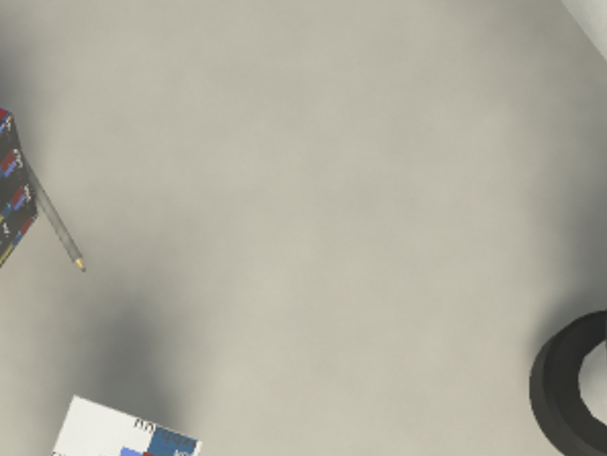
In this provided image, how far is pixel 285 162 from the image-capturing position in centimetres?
80.9

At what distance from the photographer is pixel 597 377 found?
717 mm

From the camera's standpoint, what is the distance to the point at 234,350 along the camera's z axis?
0.760 m

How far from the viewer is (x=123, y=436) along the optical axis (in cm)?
53.4

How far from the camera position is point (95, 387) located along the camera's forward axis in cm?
74.0
